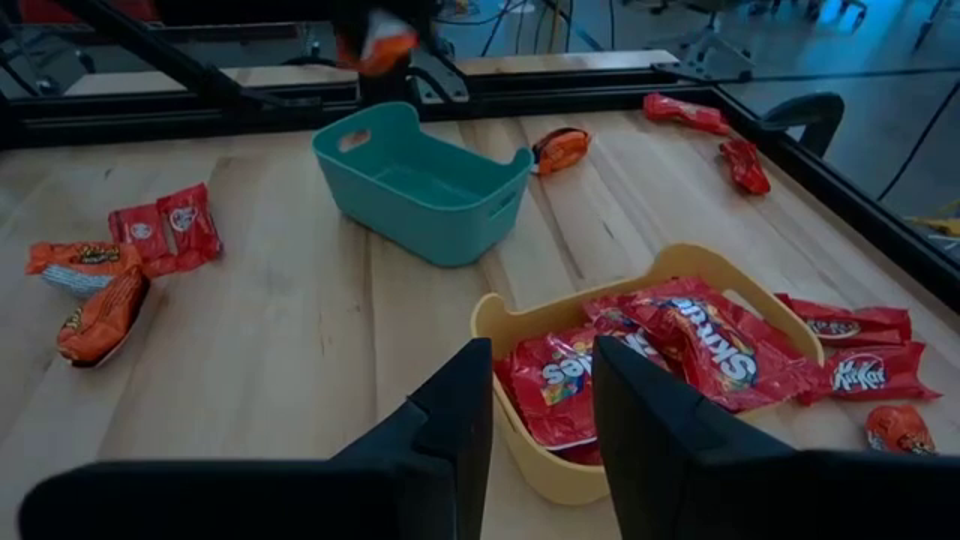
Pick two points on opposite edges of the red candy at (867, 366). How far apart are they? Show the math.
Actual span ≈ 3.0 cm
Opposite edges: (866, 347), (869, 400)
Span in pixels = sqrt((869 - 866)^2 + (400 - 347)^2) = 53 px
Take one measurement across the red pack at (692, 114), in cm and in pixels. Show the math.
Actual span ≈ 8.9 cm
Opposite edges: (644, 104), (726, 122)
Span in pixels = sqrt((726 - 644)^2 + (122 - 104)^2) = 84 px
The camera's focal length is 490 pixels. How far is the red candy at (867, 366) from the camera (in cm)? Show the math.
Depth = focal length * actual span / span in pixels = 490 * 3.0 / 53 = 27.7 cm
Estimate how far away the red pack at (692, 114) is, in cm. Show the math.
Depth = focal length * actual span / span in pixels = 490 * 8.9 / 84 = 51.9 cm
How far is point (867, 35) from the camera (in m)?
3.530
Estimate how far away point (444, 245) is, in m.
0.328
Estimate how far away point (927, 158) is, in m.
2.210
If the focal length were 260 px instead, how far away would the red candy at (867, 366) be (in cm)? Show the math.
Depth = focal length * actual span / span in pixels = 260 * 3.0 / 53 = 14.7 cm
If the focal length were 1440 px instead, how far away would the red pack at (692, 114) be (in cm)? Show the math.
Depth = focal length * actual span / span in pixels = 1440 * 8.9 / 84 = 152.6 cm
